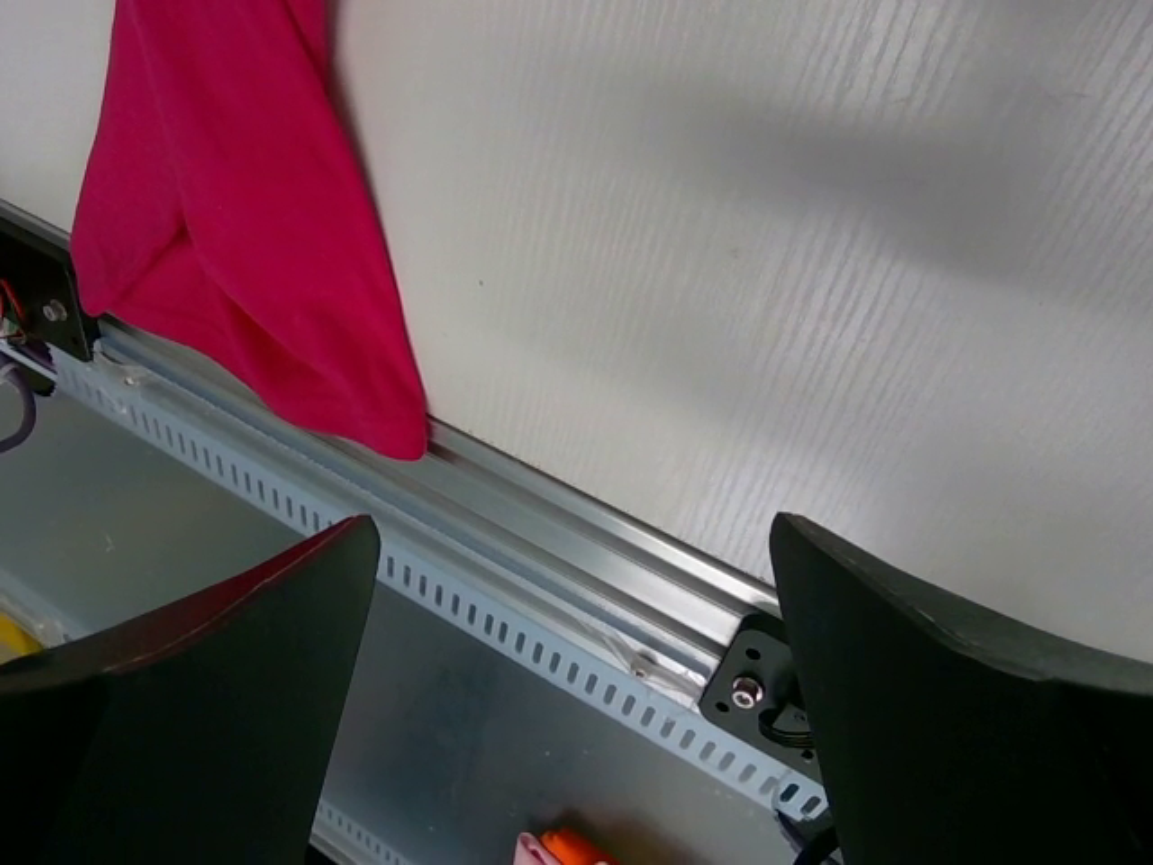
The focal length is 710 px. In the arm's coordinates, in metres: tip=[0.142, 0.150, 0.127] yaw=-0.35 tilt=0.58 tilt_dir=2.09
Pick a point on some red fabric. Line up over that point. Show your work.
Red fabric: pixel (226, 233)
Spot straight below the gripper: (731, 336)
Gap right in the picture ≈ -0.212 m
Gap up in the picture ≈ 0.021 m
Picture right, in the arm's axes = (cos(yaw), sin(yaw)) = (cos(-0.35), sin(-0.35)) = (0.939, -0.343)
Picture up, in the arm's axes = (-sin(yaw), cos(yaw)) = (0.343, 0.939)
Move = gap right × picture right + gap up × picture up = -0.212 × (0.939, -0.343) + 0.021 × (0.343, 0.939) = (-0.192, 0.092) m
Goal = tip + move = (0.142, 0.150) + (-0.192, 0.092) = (-0.050, 0.242) m
Distance to move = √((-0.192)² + 0.092²) = 0.213 m
Lined up to begin with (within 0.02 m)? 0.213 ≥ 0.02, so no
